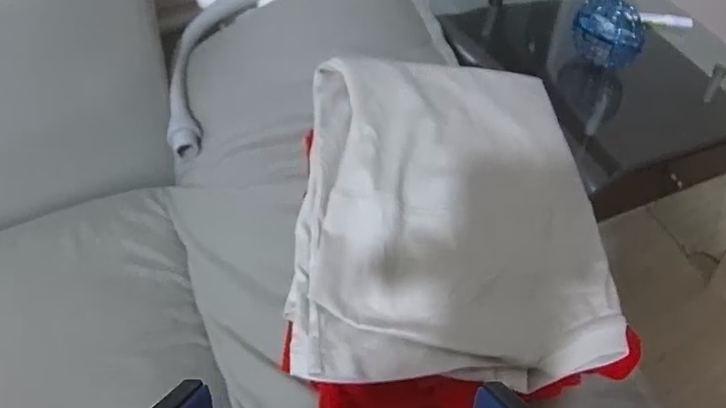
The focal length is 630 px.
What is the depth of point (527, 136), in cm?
48.2
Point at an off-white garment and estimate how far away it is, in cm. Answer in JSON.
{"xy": [448, 236], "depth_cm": 44.0}
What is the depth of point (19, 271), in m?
0.565
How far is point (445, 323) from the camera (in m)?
0.410
